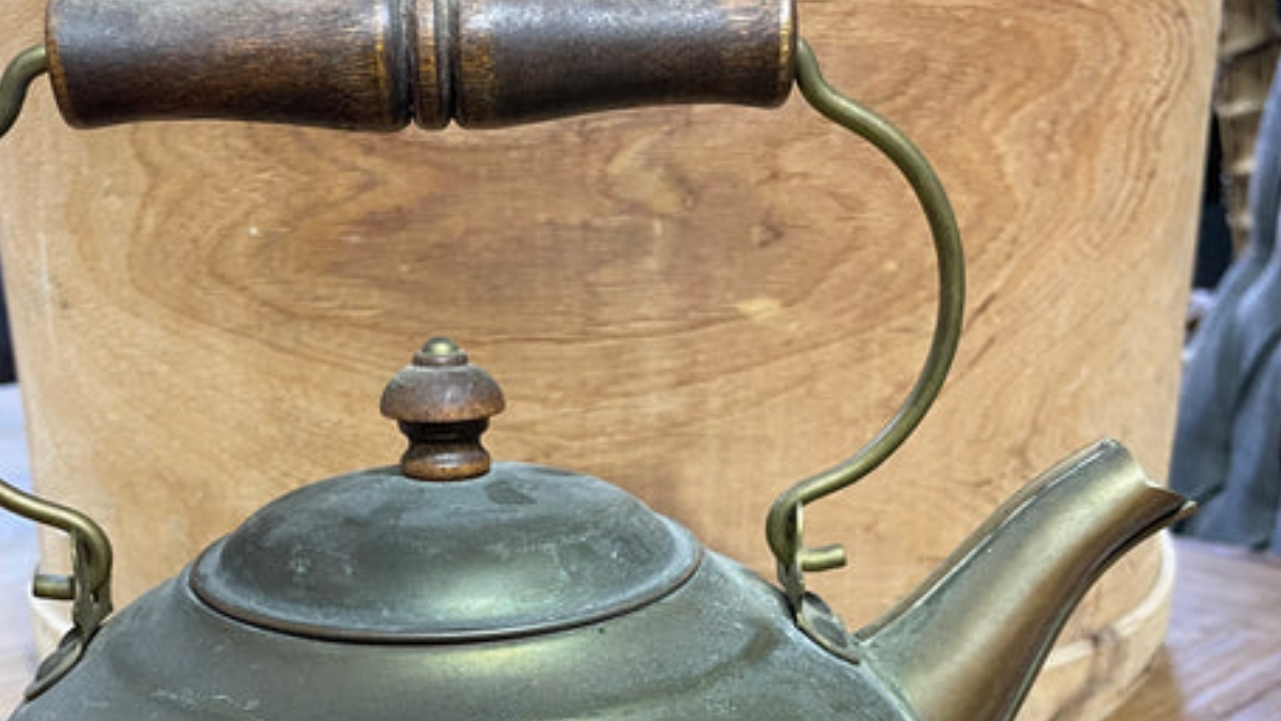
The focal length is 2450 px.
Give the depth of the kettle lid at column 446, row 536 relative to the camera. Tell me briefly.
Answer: Approximately 17.7 inches.
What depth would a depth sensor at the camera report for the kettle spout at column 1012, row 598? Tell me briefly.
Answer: 20.8 inches from the camera.
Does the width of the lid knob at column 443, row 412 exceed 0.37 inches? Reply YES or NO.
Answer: YES
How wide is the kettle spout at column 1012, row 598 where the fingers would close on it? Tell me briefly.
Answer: Close to 1.1 inches.
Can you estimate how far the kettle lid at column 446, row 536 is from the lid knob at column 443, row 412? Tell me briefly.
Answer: About 1.0 inches.
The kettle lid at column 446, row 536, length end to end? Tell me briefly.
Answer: Around 3.5 inches, longest side.
